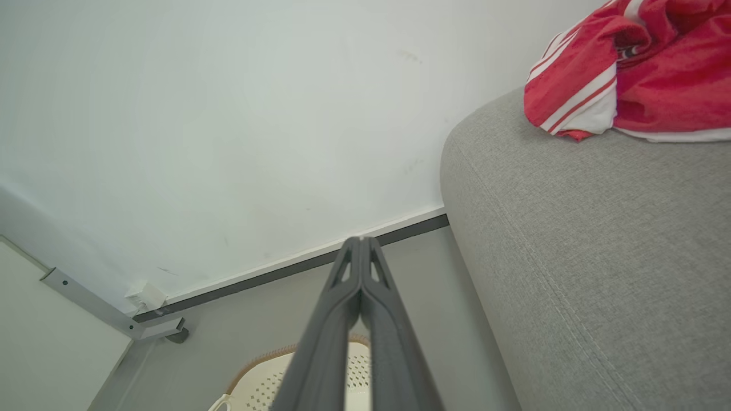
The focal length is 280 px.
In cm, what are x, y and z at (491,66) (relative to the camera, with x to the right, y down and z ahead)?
(25.5, -31.6, 53.0)

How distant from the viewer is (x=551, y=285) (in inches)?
8.27

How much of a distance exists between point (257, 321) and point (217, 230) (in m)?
0.29

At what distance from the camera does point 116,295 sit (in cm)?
99.7

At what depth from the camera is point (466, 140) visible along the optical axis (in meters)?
0.40

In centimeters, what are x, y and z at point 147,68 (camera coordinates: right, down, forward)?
(-43.0, -32.2, 54.0)

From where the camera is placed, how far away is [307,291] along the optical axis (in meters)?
0.82

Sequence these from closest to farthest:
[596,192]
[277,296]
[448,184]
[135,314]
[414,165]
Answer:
[596,192]
[448,184]
[414,165]
[277,296]
[135,314]

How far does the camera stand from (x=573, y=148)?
260 millimetres

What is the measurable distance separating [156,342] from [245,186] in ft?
2.26

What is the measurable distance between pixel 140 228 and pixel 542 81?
994 mm

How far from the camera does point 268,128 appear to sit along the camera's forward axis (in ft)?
2.02

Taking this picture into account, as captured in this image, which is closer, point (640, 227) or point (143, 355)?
point (640, 227)

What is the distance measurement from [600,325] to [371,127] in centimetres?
54.1

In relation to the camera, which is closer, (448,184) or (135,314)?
(448,184)

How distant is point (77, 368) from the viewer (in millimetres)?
710

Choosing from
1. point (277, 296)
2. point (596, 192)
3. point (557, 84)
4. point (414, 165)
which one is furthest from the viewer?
point (277, 296)

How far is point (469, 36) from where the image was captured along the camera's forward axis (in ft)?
1.64

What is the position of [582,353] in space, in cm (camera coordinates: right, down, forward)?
(14.6, 8.2, 17.5)

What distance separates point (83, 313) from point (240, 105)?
76.5 cm

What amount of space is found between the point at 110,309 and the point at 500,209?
107.9 cm

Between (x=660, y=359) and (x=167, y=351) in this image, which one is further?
(x=167, y=351)

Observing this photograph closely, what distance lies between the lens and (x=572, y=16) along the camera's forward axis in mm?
472
